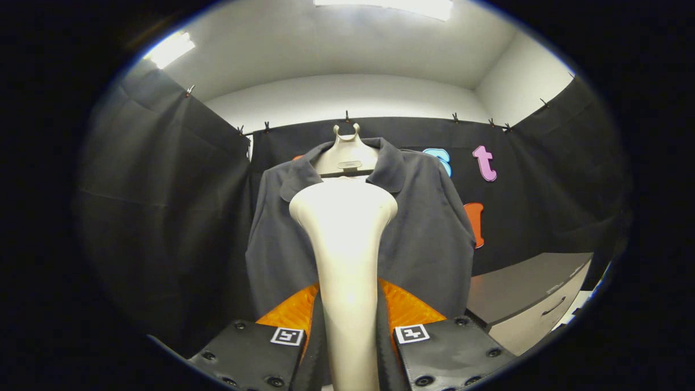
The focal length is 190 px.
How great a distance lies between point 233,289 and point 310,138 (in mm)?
1131

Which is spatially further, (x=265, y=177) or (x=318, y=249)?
(x=265, y=177)

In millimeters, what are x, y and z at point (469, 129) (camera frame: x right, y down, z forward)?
(950, -605, 1163)

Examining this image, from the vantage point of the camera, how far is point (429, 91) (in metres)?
2.088

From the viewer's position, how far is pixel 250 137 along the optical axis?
129.5cm

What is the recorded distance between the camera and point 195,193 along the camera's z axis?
0.614m

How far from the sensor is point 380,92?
6.803 ft

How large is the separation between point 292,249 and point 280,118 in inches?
85.40

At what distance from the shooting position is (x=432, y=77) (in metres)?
2.108

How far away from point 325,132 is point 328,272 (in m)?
1.221

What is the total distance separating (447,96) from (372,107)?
1.225m

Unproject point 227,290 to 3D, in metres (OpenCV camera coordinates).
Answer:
(-0.583, 0.514, 0.648)

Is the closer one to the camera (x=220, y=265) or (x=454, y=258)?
(x=454, y=258)

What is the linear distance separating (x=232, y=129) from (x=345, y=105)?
142.9 centimetres

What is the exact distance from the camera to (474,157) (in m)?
1.072

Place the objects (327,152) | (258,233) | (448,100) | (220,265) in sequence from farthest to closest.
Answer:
(448,100), (220,265), (327,152), (258,233)

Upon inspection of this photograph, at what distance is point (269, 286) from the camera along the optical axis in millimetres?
274

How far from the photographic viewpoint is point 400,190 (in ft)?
1.151

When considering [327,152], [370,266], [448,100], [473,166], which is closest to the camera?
[370,266]

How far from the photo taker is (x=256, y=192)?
43.59 inches

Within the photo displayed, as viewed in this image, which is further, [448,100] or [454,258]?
[448,100]

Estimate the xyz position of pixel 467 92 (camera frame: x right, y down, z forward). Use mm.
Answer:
(1912, -1940, 2103)

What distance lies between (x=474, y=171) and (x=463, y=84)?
240.5 cm
